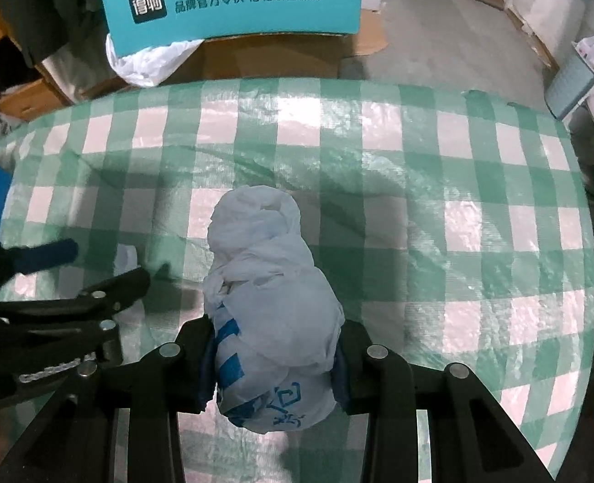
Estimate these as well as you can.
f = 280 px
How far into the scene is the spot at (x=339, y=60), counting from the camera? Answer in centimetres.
37.5 centimetres
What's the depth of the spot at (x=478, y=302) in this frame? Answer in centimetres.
16.6 centimetres
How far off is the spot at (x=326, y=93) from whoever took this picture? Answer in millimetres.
181 millimetres
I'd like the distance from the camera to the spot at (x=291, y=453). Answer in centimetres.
14.9 centimetres
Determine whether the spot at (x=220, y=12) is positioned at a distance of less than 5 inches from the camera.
No
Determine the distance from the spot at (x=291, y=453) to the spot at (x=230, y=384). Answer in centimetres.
12.5 centimetres
